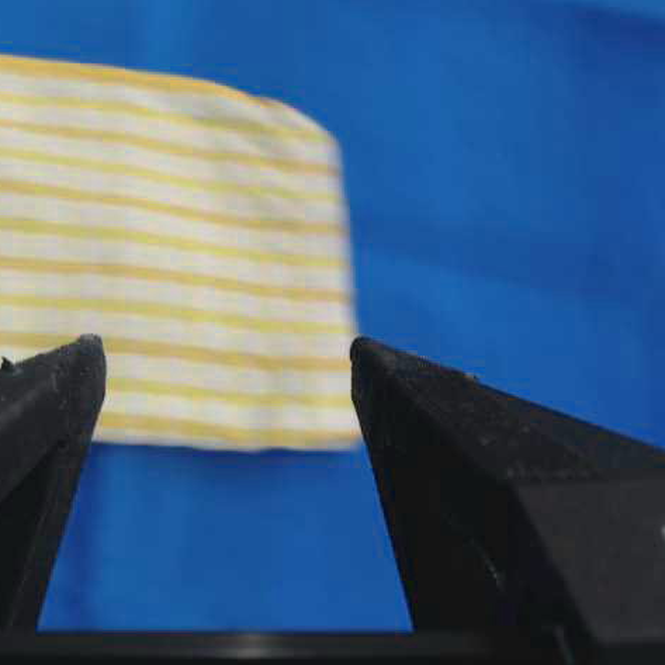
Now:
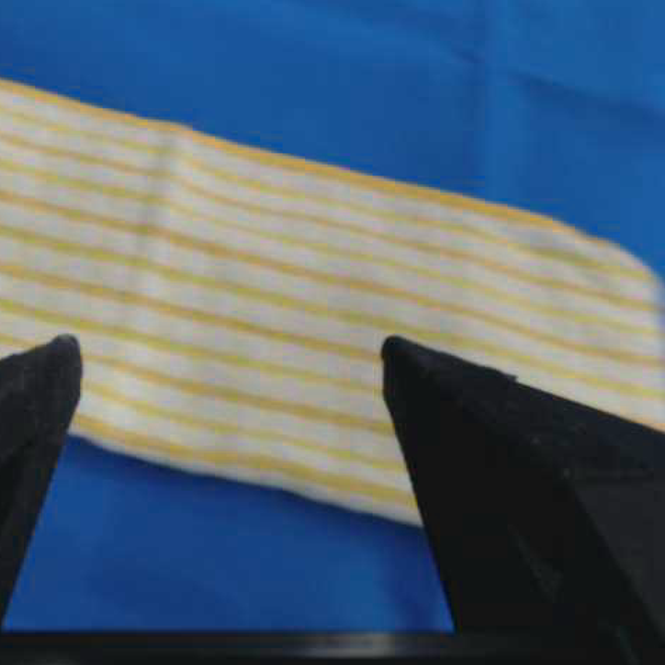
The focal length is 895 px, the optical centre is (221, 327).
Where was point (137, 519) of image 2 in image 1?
out of view
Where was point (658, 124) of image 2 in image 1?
out of view
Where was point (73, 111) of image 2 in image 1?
out of view
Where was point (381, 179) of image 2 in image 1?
[17, 58]
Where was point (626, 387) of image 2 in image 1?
[300, 259]
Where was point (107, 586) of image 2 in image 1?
out of view
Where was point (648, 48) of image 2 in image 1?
out of view
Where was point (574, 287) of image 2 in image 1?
[242, 157]
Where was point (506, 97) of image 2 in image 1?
out of view
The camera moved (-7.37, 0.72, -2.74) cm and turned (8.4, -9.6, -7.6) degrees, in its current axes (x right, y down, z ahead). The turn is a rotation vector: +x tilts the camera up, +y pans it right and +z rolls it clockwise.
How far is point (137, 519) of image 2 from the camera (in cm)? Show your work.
Same point in image 1: out of view, so can't triangulate
Depth by eye ≈ 29.0 cm
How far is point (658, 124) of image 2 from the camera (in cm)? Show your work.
Same point in image 1: out of view, so can't triangulate
Depth by eye ≈ 41.2 cm
